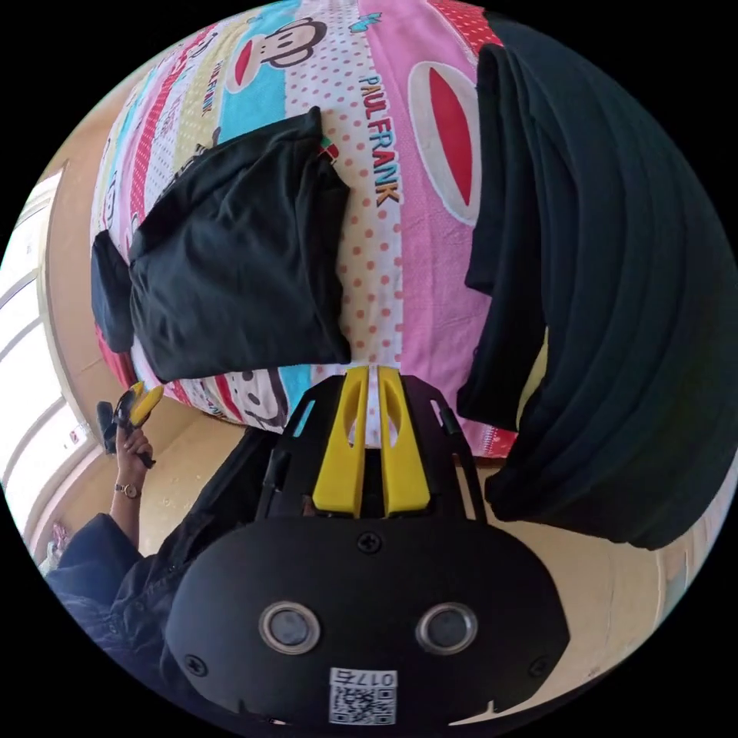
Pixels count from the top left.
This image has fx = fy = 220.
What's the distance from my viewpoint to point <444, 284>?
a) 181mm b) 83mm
a
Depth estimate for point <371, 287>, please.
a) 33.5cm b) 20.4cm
b
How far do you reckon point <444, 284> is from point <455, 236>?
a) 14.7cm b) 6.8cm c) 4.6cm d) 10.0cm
c
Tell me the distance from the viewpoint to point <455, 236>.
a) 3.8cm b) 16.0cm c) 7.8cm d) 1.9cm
b
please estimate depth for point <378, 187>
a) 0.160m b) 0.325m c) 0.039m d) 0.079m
a
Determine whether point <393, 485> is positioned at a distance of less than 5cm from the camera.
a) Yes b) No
b
